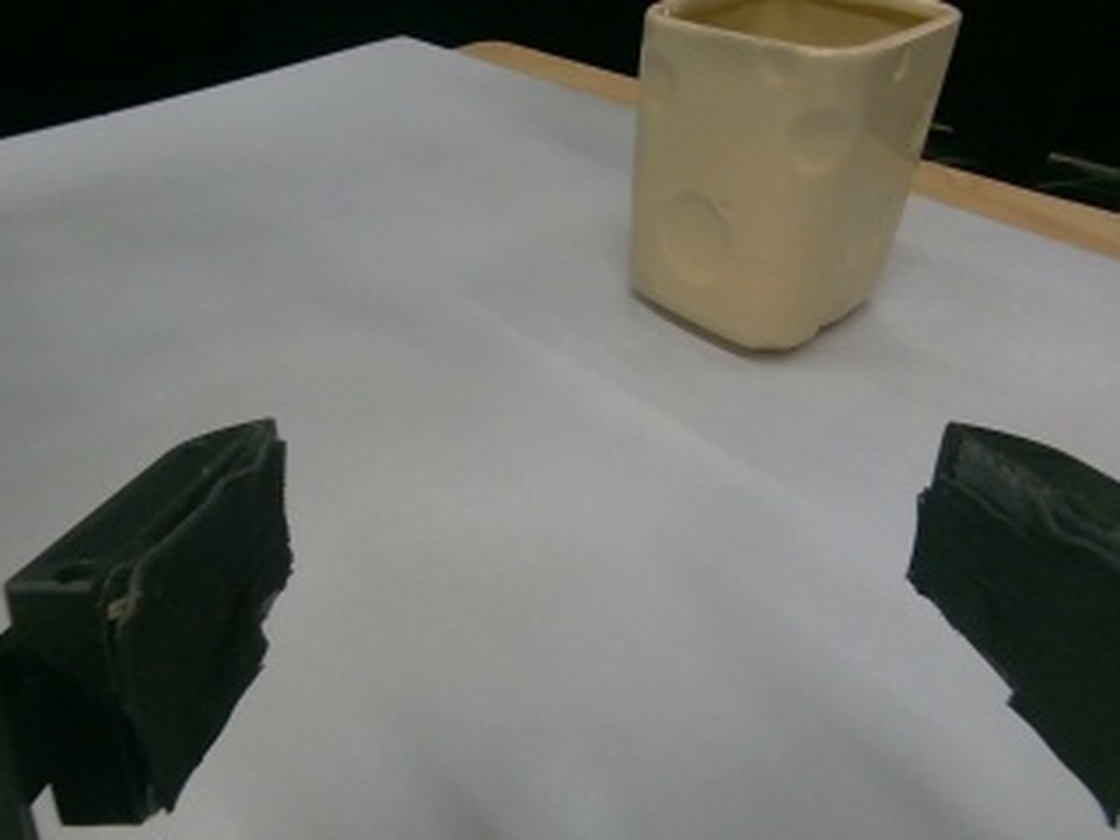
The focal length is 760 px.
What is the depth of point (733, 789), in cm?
16.8
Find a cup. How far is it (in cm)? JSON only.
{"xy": [789, 85], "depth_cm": 21.8}
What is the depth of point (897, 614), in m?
0.200
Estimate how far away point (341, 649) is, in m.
0.197
